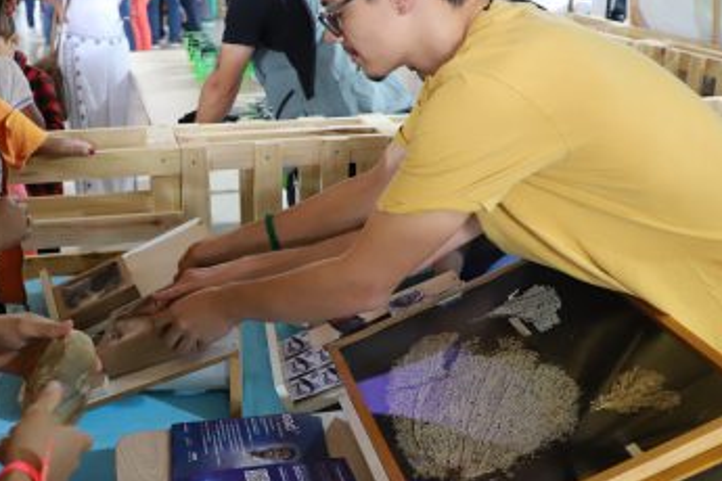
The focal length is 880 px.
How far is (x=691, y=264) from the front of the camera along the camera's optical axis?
1.30m

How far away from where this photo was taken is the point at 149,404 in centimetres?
152

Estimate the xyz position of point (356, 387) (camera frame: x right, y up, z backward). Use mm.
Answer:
(-7, -187, -1135)

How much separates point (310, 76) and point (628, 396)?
2.22m

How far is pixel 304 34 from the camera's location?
2996mm

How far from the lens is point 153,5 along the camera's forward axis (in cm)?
1010

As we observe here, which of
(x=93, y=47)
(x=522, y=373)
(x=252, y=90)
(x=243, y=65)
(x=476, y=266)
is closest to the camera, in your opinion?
(x=522, y=373)

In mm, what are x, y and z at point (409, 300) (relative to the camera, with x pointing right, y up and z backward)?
(87, -111, -1673)

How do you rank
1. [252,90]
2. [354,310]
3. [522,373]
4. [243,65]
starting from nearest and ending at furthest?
[522,373] < [354,310] < [243,65] < [252,90]

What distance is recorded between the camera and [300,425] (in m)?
1.27

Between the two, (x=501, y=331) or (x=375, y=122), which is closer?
(x=501, y=331)

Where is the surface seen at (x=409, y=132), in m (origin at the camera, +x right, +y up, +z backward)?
(0.08, 0.18, -1.51)

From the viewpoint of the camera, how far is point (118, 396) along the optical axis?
1425 mm

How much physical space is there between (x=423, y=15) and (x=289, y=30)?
5.39 ft

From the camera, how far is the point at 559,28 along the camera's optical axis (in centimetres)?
131

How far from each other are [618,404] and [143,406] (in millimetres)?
833

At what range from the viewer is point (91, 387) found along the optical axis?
118cm

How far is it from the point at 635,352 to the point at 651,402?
0.34 ft

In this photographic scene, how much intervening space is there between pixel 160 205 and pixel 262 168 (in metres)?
0.27

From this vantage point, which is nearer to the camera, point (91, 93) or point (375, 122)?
point (375, 122)

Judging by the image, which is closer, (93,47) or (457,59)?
(457,59)

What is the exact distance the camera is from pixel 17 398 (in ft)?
4.89

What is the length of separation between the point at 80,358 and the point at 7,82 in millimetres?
1644
